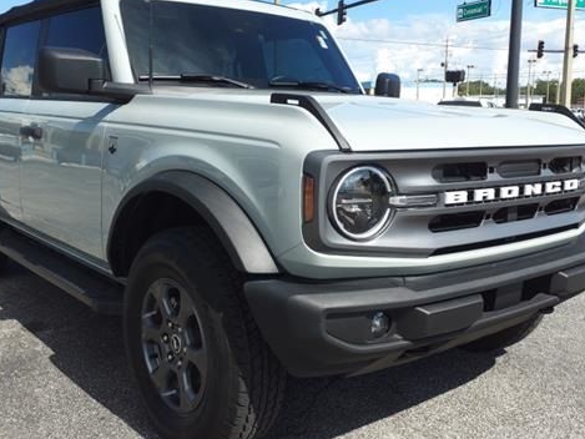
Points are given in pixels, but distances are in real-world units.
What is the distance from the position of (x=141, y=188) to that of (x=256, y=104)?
0.66 m

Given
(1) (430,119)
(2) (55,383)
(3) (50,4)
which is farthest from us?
(3) (50,4)

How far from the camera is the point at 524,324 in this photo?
3543 mm

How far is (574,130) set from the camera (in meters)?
3.16

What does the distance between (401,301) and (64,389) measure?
1952mm

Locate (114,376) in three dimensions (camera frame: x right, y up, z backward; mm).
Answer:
(-940, -825, -3445)

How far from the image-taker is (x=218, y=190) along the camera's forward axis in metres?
2.42

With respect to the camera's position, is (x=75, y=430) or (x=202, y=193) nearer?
(x=202, y=193)

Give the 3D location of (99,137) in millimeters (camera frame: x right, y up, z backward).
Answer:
(-951, 402, -3195)

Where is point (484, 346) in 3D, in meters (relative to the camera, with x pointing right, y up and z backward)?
(1.08, -0.71, -3.75)

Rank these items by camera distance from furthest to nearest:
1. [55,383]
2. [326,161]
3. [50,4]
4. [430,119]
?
[50,4] > [55,383] > [430,119] > [326,161]

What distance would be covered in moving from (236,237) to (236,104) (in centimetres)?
57

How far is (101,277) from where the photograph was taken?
11.7ft

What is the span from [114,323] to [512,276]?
2693mm

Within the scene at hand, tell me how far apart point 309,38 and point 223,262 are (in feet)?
7.17

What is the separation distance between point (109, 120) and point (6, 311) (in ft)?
6.74

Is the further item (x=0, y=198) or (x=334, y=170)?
(x=0, y=198)

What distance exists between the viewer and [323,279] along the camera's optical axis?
2216 mm

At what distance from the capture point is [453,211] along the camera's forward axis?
2.36 meters

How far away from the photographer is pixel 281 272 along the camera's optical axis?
89.3 inches

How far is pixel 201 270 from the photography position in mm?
2430

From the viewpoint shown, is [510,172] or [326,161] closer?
[326,161]

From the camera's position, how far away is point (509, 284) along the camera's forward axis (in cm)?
251
